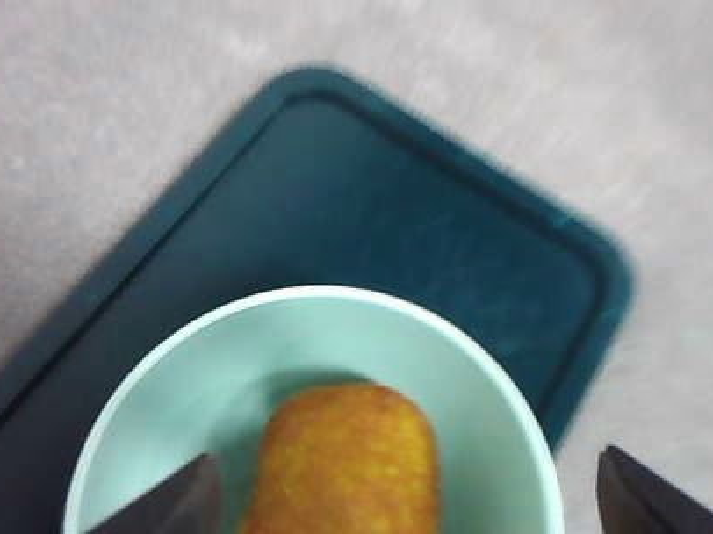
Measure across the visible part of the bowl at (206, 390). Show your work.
Actual span ≈ 12.0 cm
Opposite edges: (69, 494), (559, 494)
Span in the image = 559 − 69 = 490 px
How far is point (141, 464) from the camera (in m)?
0.216
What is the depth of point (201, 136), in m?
0.302
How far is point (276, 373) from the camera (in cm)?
24.5
